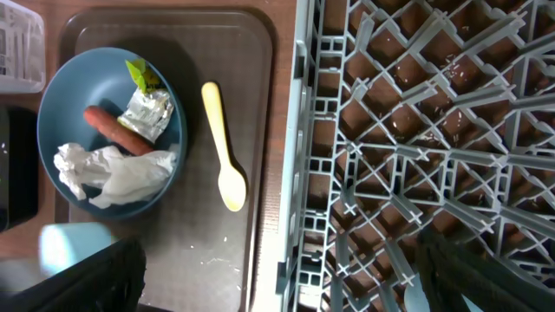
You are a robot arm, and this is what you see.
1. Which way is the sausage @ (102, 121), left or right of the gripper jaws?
Left
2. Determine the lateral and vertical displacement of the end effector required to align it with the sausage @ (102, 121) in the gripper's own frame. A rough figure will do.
Left: 0.22 m, down: 0.04 m
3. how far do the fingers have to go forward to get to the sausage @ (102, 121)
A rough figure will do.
0.27 m
